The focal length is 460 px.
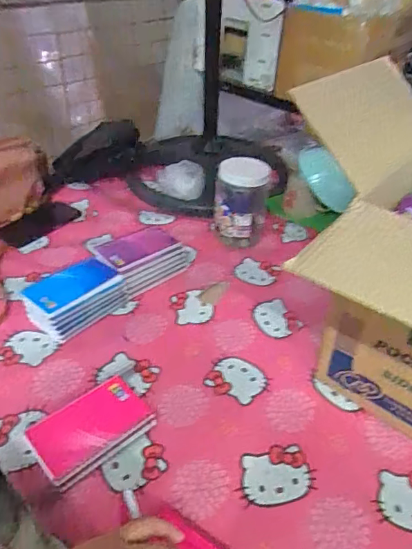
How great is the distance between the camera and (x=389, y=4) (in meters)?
0.984

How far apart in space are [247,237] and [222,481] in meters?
0.478

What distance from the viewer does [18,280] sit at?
0.803m

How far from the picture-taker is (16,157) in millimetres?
897

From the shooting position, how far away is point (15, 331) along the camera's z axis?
72.2cm

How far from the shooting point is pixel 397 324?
523 millimetres

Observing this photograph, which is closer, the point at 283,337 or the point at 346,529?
the point at 346,529

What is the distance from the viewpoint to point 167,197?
1033 millimetres

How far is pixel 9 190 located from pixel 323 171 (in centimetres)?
64.0

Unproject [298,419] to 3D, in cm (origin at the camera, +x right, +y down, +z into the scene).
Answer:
(12.3, 19.1, 61.4)

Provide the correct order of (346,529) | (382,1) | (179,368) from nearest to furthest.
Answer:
(346,529) → (179,368) → (382,1)

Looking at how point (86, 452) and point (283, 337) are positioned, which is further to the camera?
point (283, 337)

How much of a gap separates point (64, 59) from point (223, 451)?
961 mm

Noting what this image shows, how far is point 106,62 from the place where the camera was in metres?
1.358

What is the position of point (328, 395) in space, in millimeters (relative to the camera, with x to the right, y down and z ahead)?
(171, 169, 648)

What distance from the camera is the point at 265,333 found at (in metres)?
0.747

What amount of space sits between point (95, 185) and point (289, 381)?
2.181ft

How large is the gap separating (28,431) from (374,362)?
16.85 inches

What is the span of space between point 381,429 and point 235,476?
0.670 feet

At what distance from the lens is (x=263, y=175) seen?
0.855 m

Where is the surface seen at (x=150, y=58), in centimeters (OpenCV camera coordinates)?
(-16.4, -63.8, 133.7)

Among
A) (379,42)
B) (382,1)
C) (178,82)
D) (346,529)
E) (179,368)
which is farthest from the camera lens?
(178,82)
